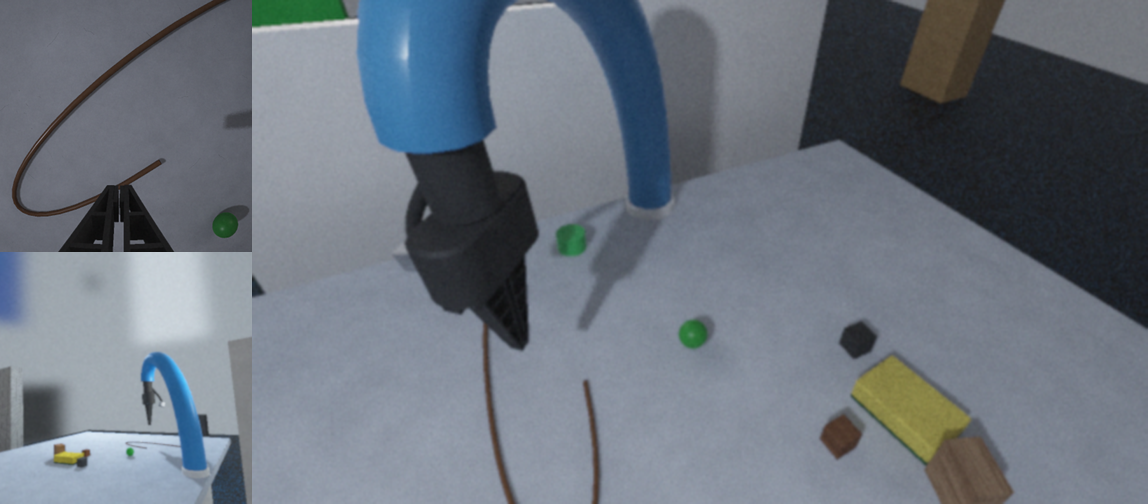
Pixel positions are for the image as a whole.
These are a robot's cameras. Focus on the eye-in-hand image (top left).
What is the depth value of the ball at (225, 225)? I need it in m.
0.246 meters
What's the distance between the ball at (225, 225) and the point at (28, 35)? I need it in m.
0.339 meters
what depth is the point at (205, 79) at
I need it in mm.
212 millimeters
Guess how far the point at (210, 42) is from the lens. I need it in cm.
19.9 centimeters
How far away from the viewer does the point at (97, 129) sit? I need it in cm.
22.4 centimeters
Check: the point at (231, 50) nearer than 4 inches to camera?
no
